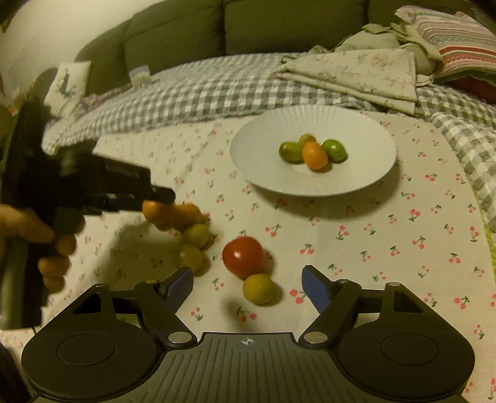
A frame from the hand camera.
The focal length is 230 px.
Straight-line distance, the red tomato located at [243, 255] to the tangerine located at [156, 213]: 10.7 cm.
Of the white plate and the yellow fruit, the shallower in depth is the yellow fruit.
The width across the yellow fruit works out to 2.8 cm.
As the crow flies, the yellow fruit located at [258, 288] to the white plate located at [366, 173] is 16.8 cm.
